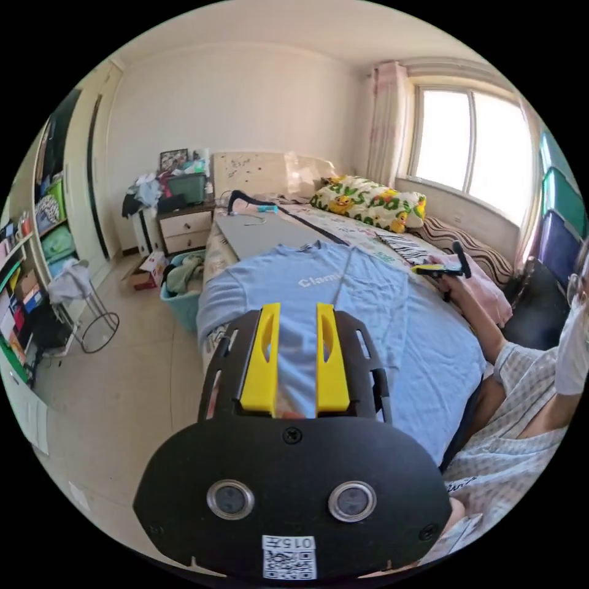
<question>Tell me the distance between the surface at (238, 441) and the surface at (235, 385). I need it in cm. Number only.</question>
<answer>2.6</answer>
<question>From where this photo was taken, how far away is the surface at (221, 154), in cm? Number only.</question>
<answer>138.8</answer>
<question>What distance is the surface at (308, 392) from the camera at, in cm? Number only.</question>
<answer>21.2</answer>
